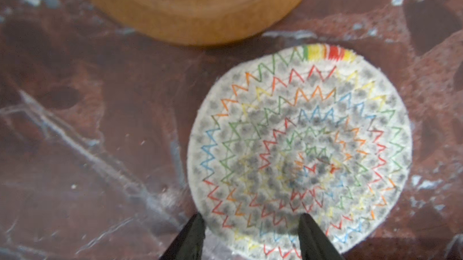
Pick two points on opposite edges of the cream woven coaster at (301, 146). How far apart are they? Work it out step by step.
Real span ≈ 10.4 cm
Edges: (190, 191), (409, 120)
Span in pixels = √((409 - 190)² + (191 - 120)²) = 230 px
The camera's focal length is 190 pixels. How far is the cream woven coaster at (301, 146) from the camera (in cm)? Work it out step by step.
Depth = focal length × real span / span in pixels = 190 × 10.4 / 230 = 8.6 cm
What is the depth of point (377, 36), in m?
0.09
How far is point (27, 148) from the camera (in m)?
0.08
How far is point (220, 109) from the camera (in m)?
0.08
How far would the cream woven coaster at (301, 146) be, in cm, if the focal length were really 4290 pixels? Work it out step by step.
Depth = focal length × real span / span in pixels = 4290 × 10.4 / 230 = 194.0 cm
